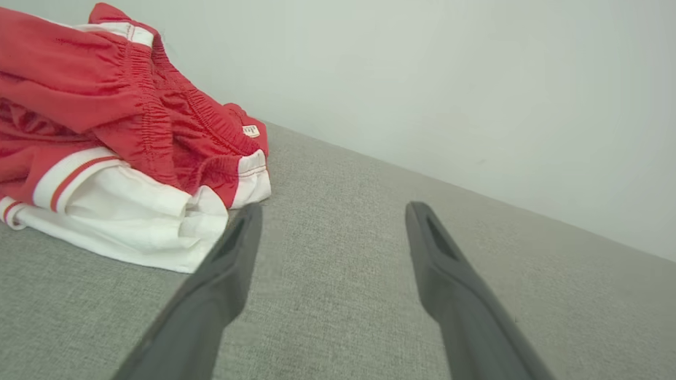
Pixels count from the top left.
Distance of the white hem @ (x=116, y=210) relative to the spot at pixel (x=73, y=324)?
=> 6.8 centimetres
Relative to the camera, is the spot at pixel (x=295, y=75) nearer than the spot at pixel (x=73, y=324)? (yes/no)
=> no
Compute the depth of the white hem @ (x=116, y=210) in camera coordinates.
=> 21.1 centimetres
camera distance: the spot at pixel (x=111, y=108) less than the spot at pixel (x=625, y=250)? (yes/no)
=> yes
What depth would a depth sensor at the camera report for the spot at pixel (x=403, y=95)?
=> 59.7 centimetres
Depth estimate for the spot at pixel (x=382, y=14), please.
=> 54.7 centimetres
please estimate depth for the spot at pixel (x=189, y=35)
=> 57.7 centimetres
